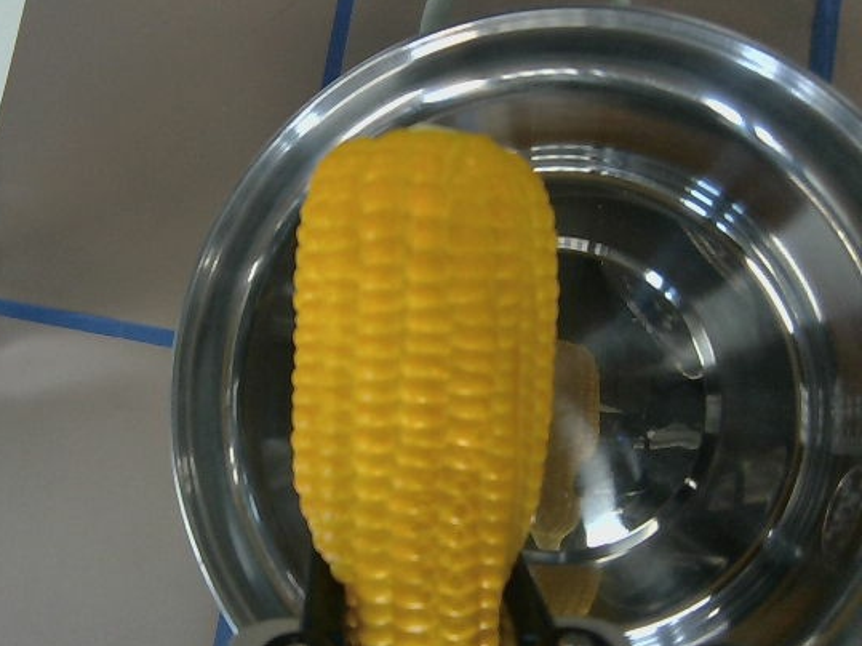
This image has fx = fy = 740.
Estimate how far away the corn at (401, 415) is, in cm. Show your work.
True span ≈ 4.6 cm
Edge pixels: (292, 414), (548, 418)
Span in the image = sqrt((548 - 292)^2 + (418 - 414)^2) = 256 px
Distance from the camera = focal length * true span / span in the image = 740 * 4.6 / 256 = 13.3 cm
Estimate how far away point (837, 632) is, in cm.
21.3
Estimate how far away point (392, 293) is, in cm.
12.7
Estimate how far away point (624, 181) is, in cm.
28.7
